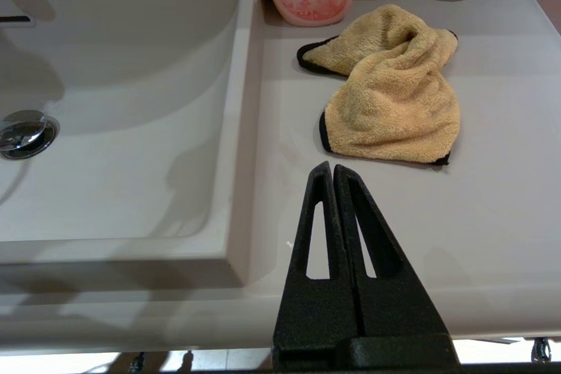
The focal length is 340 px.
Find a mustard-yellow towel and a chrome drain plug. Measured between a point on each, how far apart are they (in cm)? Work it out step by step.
Mustard-yellow towel: at (393, 98), depth ~ 30.6 cm
Chrome drain plug: at (18, 130), depth ~ 41.2 cm
Difference across the image ~ 43.9 cm
Depth difference = 41.2 - 30.6 = 10.6 cm
Straight-line distance = sqrt(difference across the image**2 + depth difference**2) = sqrt(43.9**2 + 10.6**2) = 45.2 cm
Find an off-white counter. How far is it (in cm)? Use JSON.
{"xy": [496, 217], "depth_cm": 28.1}
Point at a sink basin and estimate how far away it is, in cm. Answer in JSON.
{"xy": [107, 177], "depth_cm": 35.9}
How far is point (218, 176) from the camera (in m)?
0.242
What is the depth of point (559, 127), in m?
0.328
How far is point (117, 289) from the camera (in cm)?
24.7
